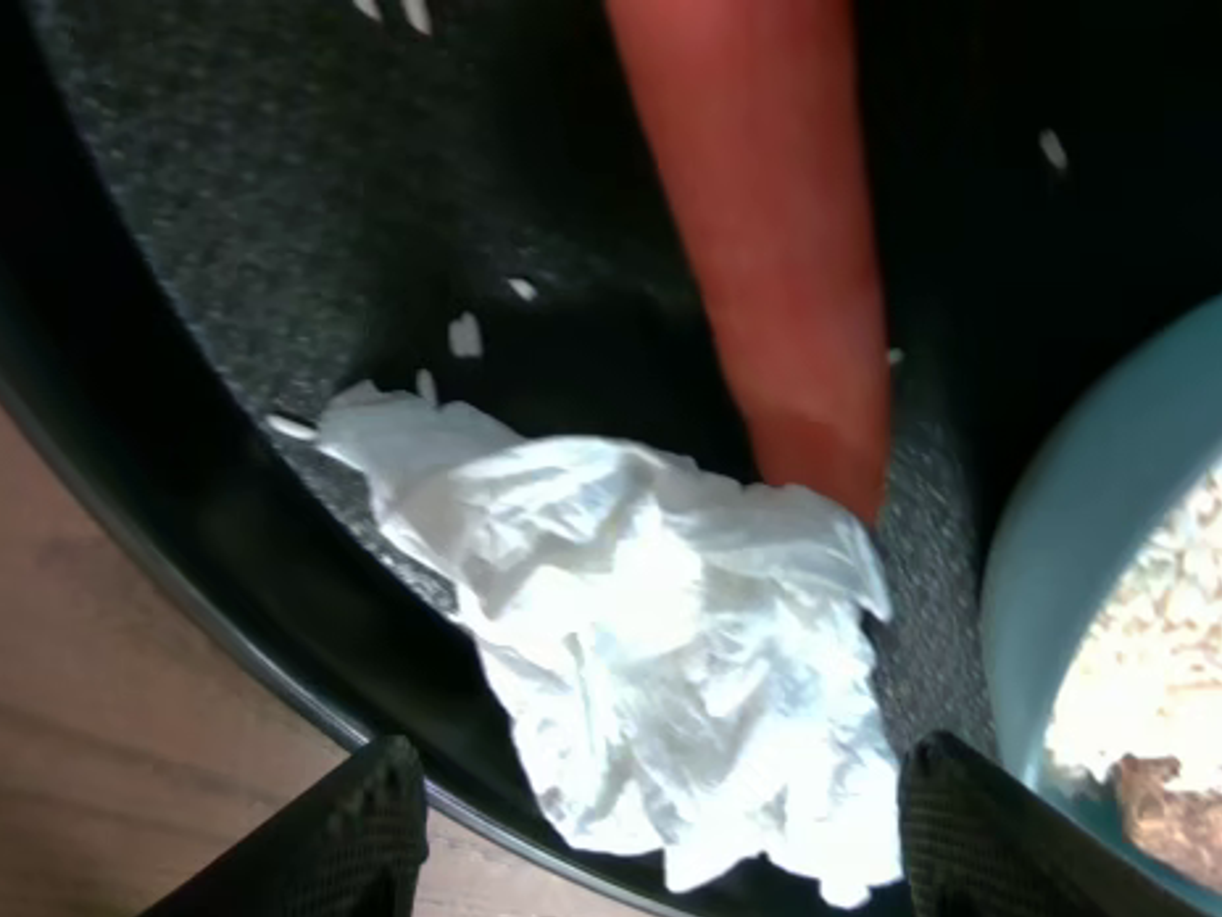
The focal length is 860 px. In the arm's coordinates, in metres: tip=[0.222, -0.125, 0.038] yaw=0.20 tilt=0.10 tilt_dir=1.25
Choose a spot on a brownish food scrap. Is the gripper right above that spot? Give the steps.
Brownish food scrap: pixel (1194, 831)
Going straight down, the gripper lands at: (652, 702)
Gap right in the picture ≈ 0.079 m
Gap up in the picture ≈ -0.025 m
Picture right, in the arm's axes = (cos(yaw), sin(yaw)) = (cos(0.20), sin(0.20)) = (0.980, 0.199)
Picture up, in the arm's axes = (-sin(yaw), cos(yaw)) = (-0.199, 0.980)
Move = gap right × picture right + gap up × picture up = 0.079 × (0.980, 0.199) + (-0.025) × (-0.199, 0.980) = (0.082, -0.009) m
Goal = tip + move = (0.222, -0.125) + (0.082, -0.009) = (0.304, -0.134) m
Length of the move = √(0.082² + (-0.009)²) = 0.082 m
Lined up (within 0.02 m)? 0.082 ≥ 0.02, so no
